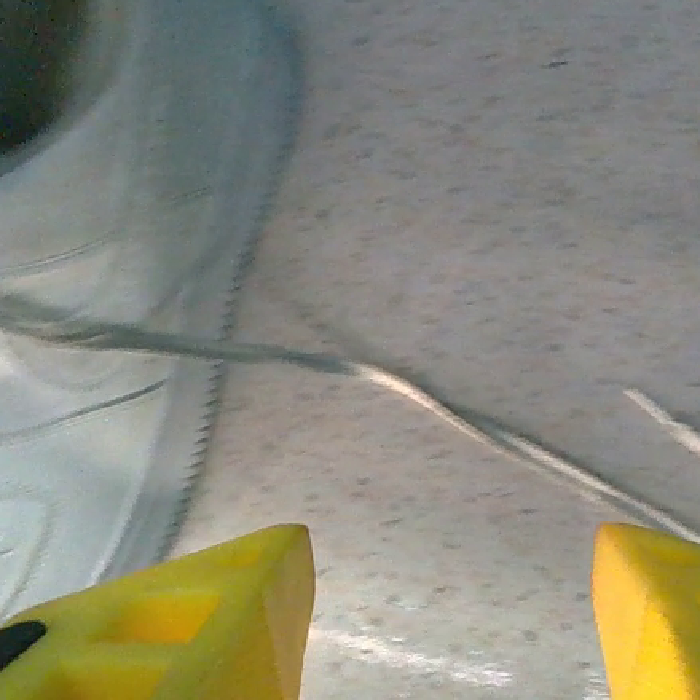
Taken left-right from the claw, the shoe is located 8.4 cm to the left.
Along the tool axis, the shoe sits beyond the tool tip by 9.8 cm.
